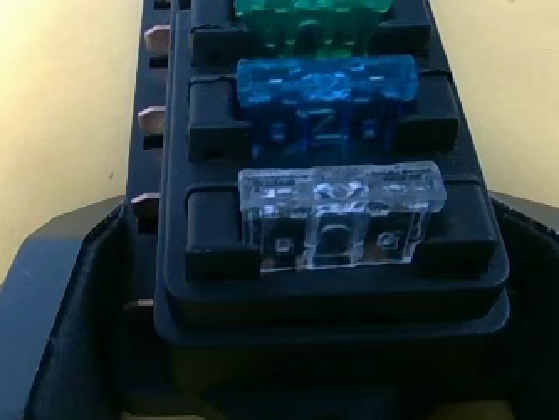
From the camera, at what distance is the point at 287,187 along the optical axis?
0.070 metres

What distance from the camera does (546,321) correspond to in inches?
3.02

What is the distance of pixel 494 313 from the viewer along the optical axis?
0.248 feet

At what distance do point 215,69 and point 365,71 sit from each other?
22mm

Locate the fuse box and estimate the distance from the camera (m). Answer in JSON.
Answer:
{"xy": [319, 183], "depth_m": 0.070}

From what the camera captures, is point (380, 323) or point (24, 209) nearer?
point (380, 323)

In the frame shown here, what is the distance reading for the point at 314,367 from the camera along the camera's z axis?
7.6cm

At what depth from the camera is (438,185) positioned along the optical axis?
2.73 inches

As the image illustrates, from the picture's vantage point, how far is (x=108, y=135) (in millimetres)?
116

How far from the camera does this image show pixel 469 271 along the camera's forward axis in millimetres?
73

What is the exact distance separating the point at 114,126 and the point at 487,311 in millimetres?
72

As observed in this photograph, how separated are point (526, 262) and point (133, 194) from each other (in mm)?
52

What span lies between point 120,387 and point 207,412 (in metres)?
0.011

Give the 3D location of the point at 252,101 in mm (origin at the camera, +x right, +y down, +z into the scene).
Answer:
(-3, -13, 78)

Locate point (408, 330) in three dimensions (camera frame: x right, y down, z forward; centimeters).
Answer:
(1.4, 1.3, 7.5)

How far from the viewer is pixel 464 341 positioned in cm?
7.5

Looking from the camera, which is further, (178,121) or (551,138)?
(551,138)
